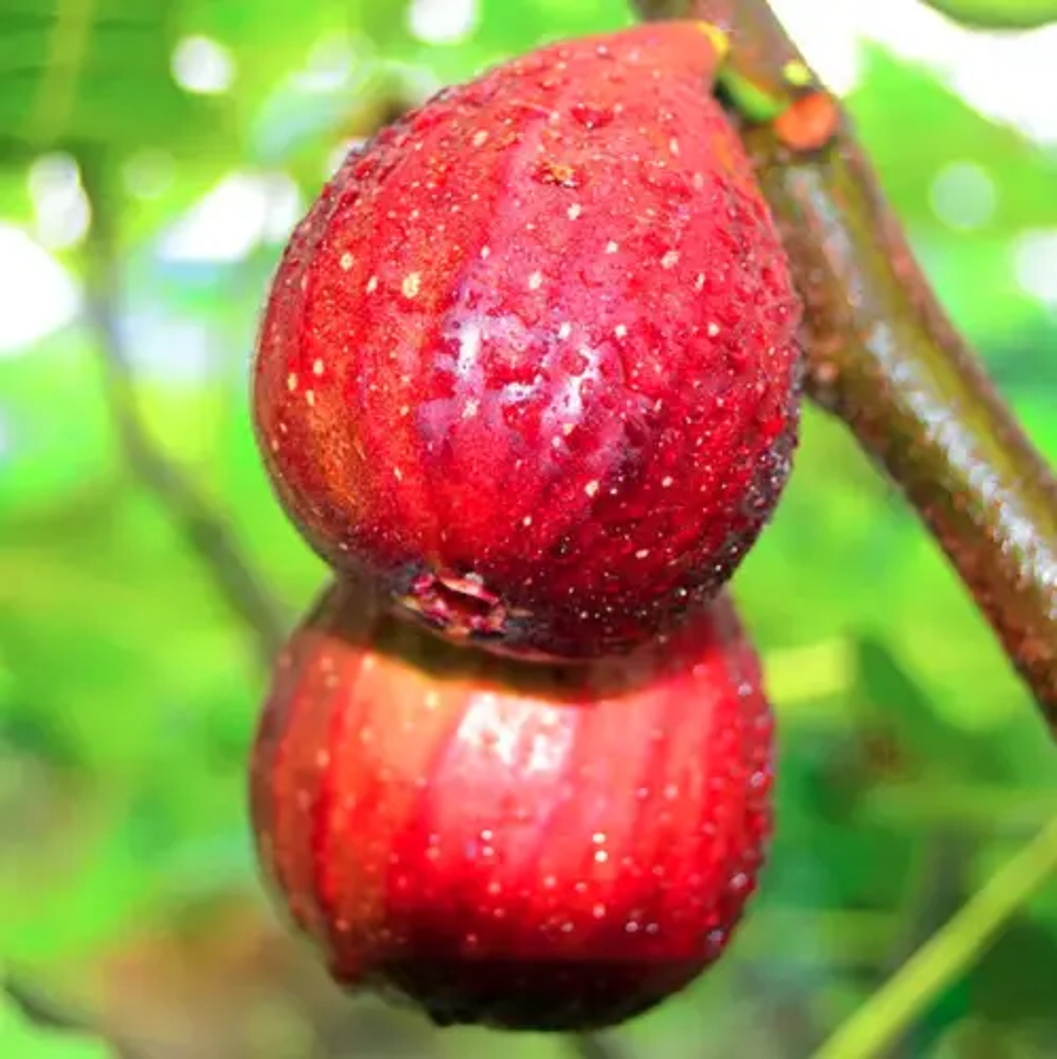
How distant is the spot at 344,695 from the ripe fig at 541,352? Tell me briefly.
Estimated: 4.8 centimeters.
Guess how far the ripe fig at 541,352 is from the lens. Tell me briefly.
Maybe 22.1 centimeters.
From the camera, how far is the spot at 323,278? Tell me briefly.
Somewhere near 22.7 centimeters.
